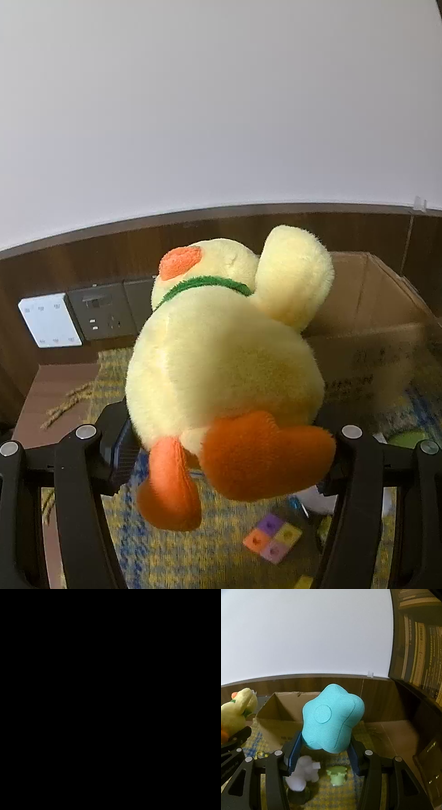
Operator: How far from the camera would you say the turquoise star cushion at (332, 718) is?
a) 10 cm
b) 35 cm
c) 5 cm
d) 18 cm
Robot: a
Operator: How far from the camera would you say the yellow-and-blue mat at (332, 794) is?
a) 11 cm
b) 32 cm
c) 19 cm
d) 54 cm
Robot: c
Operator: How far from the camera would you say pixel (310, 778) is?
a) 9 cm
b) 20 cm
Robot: b
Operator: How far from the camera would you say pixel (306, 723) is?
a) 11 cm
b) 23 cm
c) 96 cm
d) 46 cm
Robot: a
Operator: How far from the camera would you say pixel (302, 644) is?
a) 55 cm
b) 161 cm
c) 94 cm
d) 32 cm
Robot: d
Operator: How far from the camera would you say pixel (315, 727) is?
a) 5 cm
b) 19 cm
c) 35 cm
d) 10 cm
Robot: d
